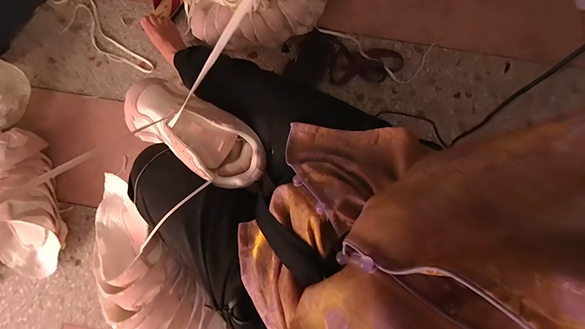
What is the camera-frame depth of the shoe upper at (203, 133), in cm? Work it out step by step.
Opposite edges: (128, 89), (263, 174)
Real span parallel to the image plane: about 25.1 cm
Apparent span = sqrt((263 - 128)^2 + (174 - 89)^2) = 160 px
Focal length: about 300 px
Depth = focal length * real span / apparent span = 300 * 25.1 / 160 = 47.1 cm
